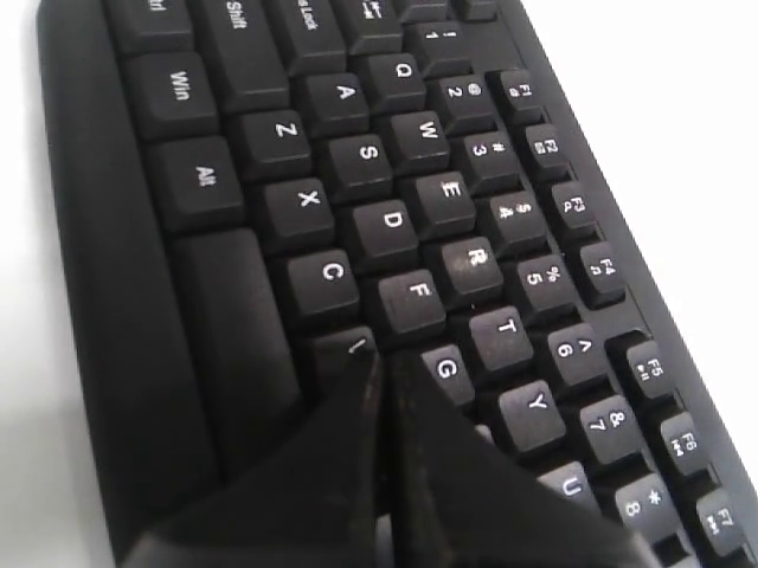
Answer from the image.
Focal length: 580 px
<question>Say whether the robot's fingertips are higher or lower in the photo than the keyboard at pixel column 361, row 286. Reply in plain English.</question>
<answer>In the photo, the robot's fingertips appear lower than the keyboard at pixel column 361, row 286.</answer>
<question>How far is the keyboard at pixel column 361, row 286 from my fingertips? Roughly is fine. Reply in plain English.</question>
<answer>Close to 32 millimeters.</answer>
